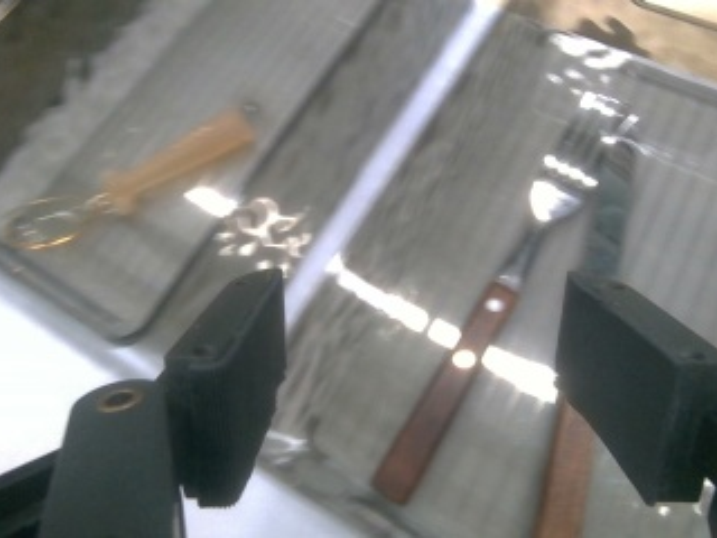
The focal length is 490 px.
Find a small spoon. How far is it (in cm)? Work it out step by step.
Position in the image: (48, 223)
Opposite edges: (6, 241), (251, 129)
Apparent size = sqrt((251 - 6)^2 + (241 - 129)^2) = 269 px
Actual size ≈ 13.7 cm
Depth = focal length * actual size / apparent size = 490 * 13.7 / 269 = 25.0 cm
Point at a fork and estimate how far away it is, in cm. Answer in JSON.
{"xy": [565, 182], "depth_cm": 23.7}
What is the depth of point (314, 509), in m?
0.197
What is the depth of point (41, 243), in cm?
24.6
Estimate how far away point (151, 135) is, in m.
0.269
